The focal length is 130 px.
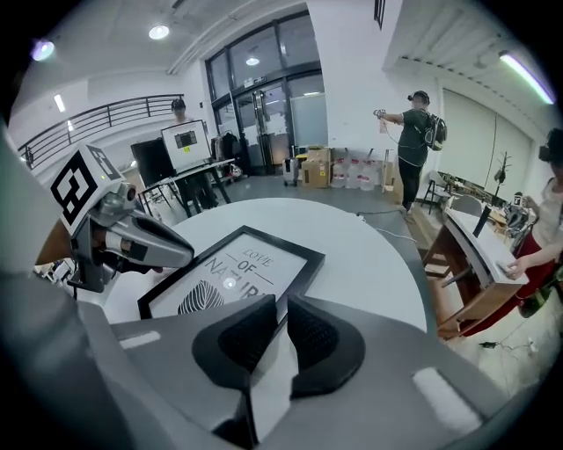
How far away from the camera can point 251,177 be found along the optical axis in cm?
409.8

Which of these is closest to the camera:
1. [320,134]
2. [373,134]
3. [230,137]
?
[373,134]

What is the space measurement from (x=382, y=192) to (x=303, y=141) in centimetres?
218.5

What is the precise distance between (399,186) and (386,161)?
609 millimetres

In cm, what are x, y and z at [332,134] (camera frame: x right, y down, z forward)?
(102.7, -194.5, 230.2)

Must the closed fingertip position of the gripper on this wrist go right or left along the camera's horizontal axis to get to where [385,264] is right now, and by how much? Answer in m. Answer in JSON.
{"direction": "right", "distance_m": 0.150}

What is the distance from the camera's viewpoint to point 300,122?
8.828ft

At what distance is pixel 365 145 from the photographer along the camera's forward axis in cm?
214.2

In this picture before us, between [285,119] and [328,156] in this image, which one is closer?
[328,156]

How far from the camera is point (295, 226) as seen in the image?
10.14 inches

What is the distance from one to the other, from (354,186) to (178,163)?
8.821ft

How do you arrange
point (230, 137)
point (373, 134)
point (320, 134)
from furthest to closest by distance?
point (230, 137)
point (320, 134)
point (373, 134)

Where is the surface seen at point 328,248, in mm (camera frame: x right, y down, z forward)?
(73, 30, 201)

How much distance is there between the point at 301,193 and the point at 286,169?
0.667 meters

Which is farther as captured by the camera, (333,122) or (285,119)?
(285,119)

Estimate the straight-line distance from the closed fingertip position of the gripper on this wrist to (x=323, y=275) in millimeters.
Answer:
82

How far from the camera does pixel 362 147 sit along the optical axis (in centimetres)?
201.6

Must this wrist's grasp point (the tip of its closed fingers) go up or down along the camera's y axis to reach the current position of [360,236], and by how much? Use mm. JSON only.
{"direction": "up", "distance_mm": 39}

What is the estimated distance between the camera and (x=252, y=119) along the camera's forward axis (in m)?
3.071

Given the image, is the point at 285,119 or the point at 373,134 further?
the point at 285,119

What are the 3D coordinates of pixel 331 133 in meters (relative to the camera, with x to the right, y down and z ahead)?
(1.008, -1.963, 2.298)

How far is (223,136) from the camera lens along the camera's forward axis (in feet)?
10.257

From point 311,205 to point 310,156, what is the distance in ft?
8.702

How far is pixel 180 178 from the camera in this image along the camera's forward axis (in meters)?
1.020

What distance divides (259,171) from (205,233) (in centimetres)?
412.0

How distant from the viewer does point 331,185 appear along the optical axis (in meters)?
2.460

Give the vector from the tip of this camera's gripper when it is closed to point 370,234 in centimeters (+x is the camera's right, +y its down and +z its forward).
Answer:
(16.1, -4.4, 10.0)
